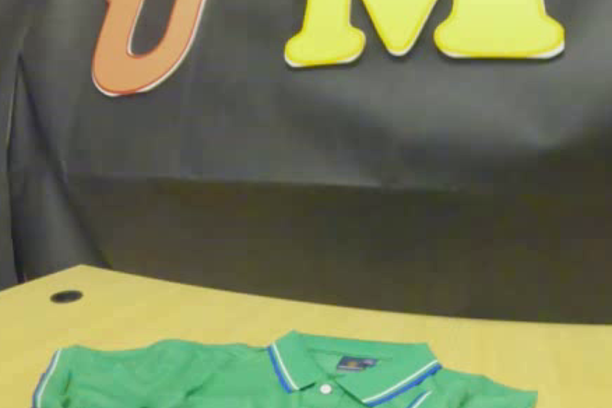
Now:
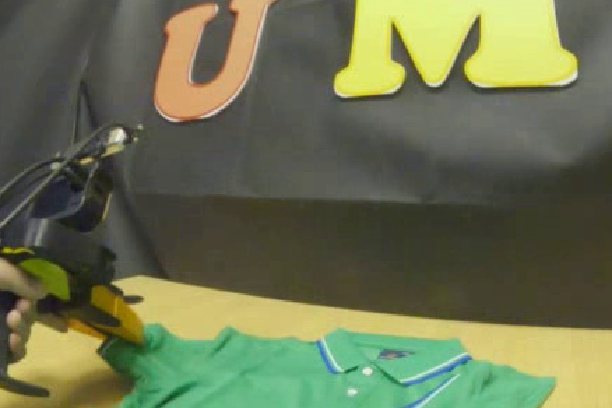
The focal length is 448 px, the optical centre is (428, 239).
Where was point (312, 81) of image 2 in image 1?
[261, 49]
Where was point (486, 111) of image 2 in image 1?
[458, 84]
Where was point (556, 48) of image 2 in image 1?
[541, 15]
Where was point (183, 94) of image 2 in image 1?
[122, 66]
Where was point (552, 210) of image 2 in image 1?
[529, 197]
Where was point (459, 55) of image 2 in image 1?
[428, 20]
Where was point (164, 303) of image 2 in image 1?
[104, 300]
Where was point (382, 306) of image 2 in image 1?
[338, 300]
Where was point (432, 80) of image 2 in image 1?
[396, 48]
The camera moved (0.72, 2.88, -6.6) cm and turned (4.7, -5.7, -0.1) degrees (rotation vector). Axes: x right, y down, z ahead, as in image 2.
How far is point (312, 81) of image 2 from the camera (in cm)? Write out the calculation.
Same point in image 1: (261, 49)
Lens distortion: too large to triangulate
Estimated depth ≈ 63.2 cm
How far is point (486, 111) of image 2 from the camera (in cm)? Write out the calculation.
Same point in image 1: (458, 84)
Lens distortion: too large to triangulate
Estimated depth ≈ 56.2 cm
